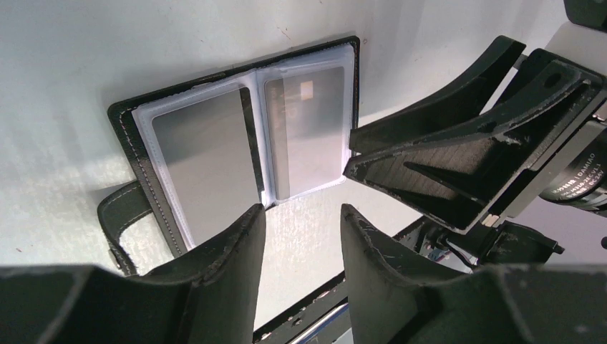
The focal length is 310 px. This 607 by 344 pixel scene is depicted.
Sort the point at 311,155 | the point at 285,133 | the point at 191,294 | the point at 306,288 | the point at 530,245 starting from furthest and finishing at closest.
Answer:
the point at 530,245 → the point at 306,288 → the point at 311,155 → the point at 285,133 → the point at 191,294

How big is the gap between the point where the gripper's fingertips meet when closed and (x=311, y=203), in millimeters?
113

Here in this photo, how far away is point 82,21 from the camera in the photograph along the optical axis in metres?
0.117

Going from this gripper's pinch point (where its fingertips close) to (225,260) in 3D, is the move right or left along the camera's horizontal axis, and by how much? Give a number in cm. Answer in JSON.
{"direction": "left", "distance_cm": 1.9}

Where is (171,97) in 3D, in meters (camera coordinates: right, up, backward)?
(-0.063, 0.036, -0.145)

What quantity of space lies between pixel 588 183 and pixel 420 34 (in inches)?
6.39

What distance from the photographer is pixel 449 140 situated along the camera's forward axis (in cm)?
16.6

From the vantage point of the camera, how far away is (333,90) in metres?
0.203

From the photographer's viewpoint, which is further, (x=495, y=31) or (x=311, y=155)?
(x=495, y=31)

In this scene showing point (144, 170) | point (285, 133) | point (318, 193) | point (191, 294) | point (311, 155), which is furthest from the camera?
point (318, 193)

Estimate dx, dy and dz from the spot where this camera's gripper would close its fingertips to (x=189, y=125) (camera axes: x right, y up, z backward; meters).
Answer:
(-0.057, 0.042, -0.005)

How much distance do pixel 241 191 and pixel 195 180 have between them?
34 millimetres

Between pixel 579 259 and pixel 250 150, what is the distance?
0.808 metres

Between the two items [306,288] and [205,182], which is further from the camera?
[306,288]

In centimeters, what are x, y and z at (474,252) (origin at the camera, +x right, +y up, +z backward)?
(26.6, -12.4, -48.0)

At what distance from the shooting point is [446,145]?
0.554 ft

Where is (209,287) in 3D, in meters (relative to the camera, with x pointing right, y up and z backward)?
(-0.019, -0.022, -0.060)

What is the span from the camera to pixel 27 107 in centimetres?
11.7

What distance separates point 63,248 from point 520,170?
0.233 metres

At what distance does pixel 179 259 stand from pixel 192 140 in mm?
90

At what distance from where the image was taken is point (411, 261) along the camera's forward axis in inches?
3.09

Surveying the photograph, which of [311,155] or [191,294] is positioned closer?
[191,294]

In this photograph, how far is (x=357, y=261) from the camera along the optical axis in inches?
3.74

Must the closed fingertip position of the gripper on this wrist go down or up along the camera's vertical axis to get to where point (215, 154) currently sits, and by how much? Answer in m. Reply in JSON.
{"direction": "up", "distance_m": 0.028}

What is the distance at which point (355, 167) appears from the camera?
0.625ft

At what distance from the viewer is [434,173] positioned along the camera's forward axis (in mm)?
184

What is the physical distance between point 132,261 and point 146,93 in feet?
0.316
